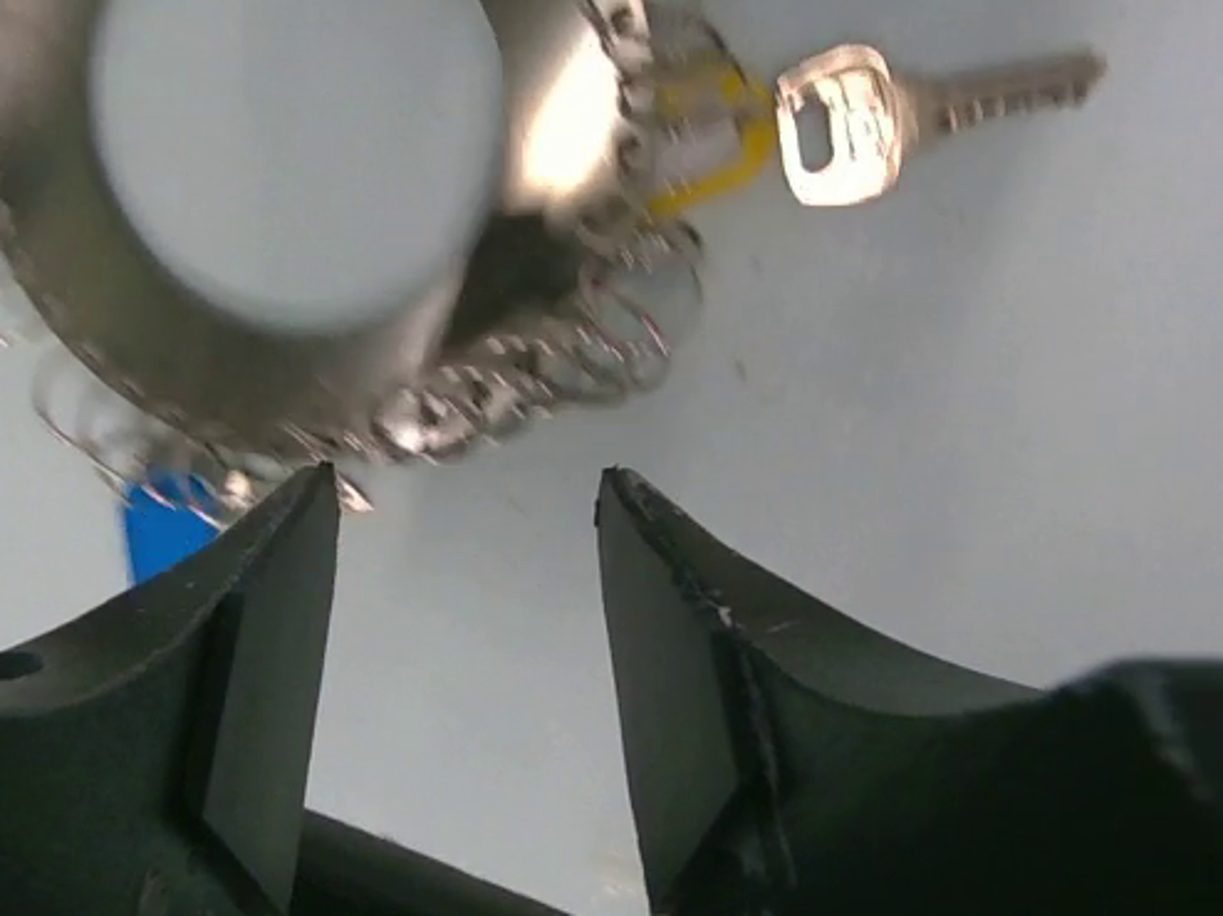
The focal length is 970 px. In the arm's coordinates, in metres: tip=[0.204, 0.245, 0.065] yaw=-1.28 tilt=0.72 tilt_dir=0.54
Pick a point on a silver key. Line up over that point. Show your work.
Silver key: at (885, 115)
Going straight down, the gripper lands at: (528, 407)
Offset right in the picture ~ 0.067 m
Offset up in the picture ~ 0.058 m
Picture right, in the arm's axes = (cos(yaw), sin(yaw)) = (cos(-1.28), sin(-1.28)) = (0.287, -0.958)
Picture up, in the arm's axes = (-sin(yaw), cos(yaw)) = (0.958, 0.287)
Move = offset right * picture right + offset up * picture up = 0.067 * (0.287, -0.958) + 0.058 * (0.958, 0.287) = (0.075, -0.048) m
Goal = tip + move = (0.204, 0.245) + (0.075, -0.048) = (0.279, 0.197) m
Length of the move = sqrt(0.075**2 + (-0.048)**2) = 0.089 m
Lined up before the move (within 0.02 m)? 0.089 >= 0.02, so no
